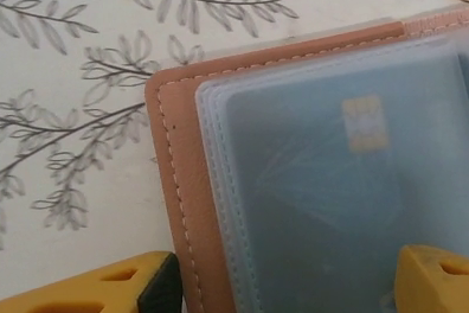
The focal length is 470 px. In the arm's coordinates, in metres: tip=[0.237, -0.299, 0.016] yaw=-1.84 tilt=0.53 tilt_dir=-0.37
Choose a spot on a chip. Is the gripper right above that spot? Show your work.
Chip: at (365, 123)
Going straight down, the gripper lands at: (285, 261)
Offset right in the picture ~ 0.018 m
Offset up in the picture ~ 0.030 m
Picture right, in the arm's axes = (cos(yaw), sin(yaw)) = (cos(-1.84), sin(-1.84)) = (-0.266, -0.964)
Picture up, in the arm's axes = (-sin(yaw), cos(yaw)) = (0.964, -0.266)
Move = offset right * picture right + offset up * picture up = 0.018 * (-0.266, -0.964) + 0.030 * (0.964, -0.266) = (0.024, -0.025) m
Target = tip + move = (0.237, -0.299) + (0.024, -0.025) = (0.261, -0.324) m
Distance to move = sqrt(0.024**2 + (-0.025)**2) = 0.035 m
Lined up (within 0.02 m)? 0.035 >= 0.02, so no
